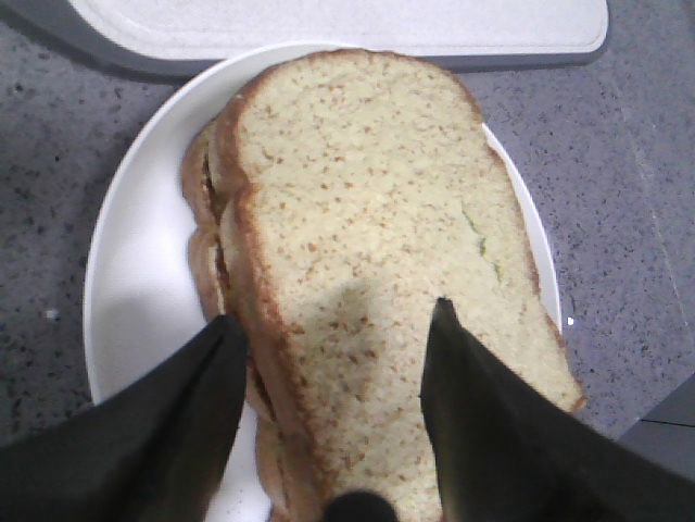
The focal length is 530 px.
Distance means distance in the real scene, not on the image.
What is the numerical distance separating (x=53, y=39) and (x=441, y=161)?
12.3cm

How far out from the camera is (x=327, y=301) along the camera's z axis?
0.146 m

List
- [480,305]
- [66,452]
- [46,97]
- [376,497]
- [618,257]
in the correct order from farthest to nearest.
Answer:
[618,257]
[480,305]
[46,97]
[376,497]
[66,452]

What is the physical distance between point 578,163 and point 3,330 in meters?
0.273

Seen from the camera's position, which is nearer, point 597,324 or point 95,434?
point 95,434

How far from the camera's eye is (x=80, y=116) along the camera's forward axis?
0.519 feet

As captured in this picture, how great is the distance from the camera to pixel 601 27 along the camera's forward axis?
1.047 ft

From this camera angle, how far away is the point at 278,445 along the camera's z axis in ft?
0.502

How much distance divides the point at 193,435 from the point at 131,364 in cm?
7.0

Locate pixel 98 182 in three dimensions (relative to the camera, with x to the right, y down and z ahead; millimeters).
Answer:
(-74, -16, 158)

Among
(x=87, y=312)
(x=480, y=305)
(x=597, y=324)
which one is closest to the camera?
(x=87, y=312)

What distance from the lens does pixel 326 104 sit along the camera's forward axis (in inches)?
6.15

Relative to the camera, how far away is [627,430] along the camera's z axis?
27.7 cm

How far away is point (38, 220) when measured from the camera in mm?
147

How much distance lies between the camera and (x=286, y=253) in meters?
0.142

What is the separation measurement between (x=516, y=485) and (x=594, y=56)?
0.297 m

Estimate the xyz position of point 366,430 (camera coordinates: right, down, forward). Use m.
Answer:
(0.005, 0.053, 0.146)

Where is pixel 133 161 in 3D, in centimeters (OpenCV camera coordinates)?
(-5.8, -2.0, 14.5)

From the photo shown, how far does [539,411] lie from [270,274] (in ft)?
0.251

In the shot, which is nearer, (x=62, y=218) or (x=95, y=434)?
(x=95, y=434)

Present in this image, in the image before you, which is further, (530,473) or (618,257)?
(618,257)

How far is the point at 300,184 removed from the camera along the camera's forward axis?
0.147 m

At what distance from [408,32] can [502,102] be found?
0.066 meters
